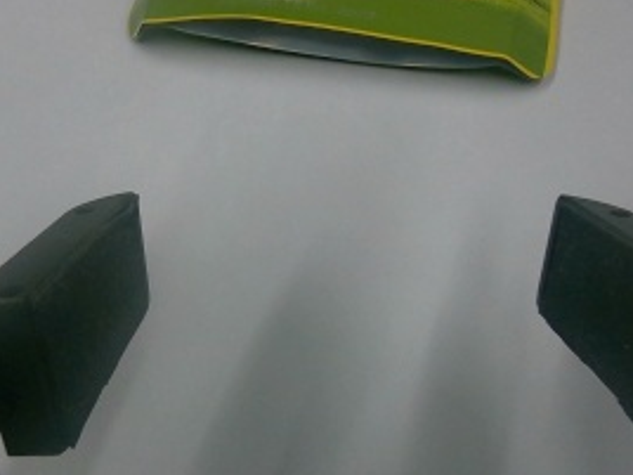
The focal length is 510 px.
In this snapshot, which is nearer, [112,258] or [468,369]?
[112,258]

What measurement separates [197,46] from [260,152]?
5.6 centimetres

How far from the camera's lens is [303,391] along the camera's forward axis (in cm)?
12.1

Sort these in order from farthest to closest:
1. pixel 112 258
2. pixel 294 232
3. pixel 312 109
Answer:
pixel 312 109
pixel 294 232
pixel 112 258

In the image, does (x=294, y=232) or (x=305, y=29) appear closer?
(x=294, y=232)

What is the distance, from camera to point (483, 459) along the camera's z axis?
11.2 cm

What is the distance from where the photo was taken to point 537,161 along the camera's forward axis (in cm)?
15.1

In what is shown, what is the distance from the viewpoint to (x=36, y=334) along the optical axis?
6.6cm

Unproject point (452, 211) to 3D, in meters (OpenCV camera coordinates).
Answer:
(0.038, -0.007, 0.144)

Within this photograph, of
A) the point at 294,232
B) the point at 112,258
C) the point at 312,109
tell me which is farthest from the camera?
the point at 312,109

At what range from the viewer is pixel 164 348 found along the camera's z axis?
0.129 metres

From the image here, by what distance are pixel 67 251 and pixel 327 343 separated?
0.068 m

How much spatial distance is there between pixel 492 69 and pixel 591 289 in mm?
105

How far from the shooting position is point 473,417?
0.116 metres

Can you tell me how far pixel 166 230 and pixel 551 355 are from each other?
106 millimetres

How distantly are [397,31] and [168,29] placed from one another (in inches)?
3.45

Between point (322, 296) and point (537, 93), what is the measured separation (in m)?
0.097

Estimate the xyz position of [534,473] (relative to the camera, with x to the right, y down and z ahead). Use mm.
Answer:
(47, 51, 110)

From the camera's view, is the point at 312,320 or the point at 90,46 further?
the point at 90,46

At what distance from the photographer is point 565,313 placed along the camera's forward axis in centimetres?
9.4

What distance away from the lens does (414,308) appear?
130 mm

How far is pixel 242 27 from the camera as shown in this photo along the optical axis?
0.560 feet

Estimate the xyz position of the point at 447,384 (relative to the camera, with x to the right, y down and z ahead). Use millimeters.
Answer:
(31, 34, 120)
